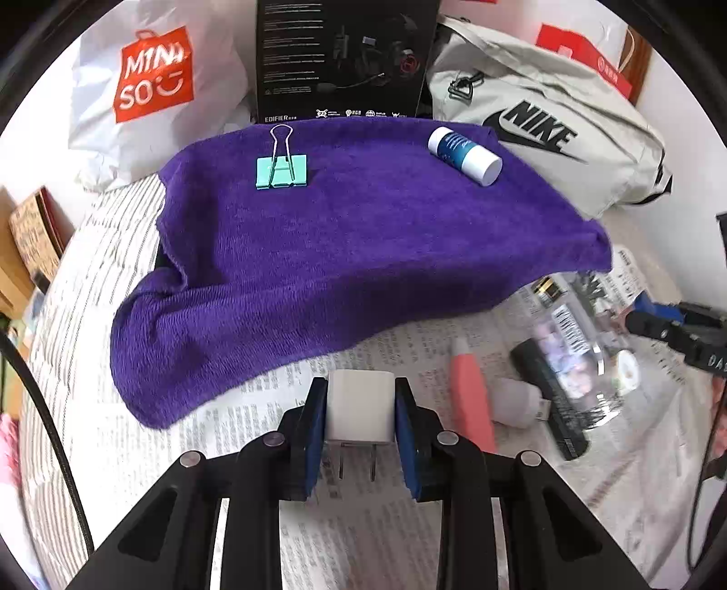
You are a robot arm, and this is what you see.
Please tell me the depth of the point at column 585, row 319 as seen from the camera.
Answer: I'd say 12 cm.
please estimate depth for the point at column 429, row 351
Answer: It's 14 cm away.
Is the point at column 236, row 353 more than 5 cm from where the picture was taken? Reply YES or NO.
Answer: YES
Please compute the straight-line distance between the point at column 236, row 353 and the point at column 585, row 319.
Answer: ~18 cm
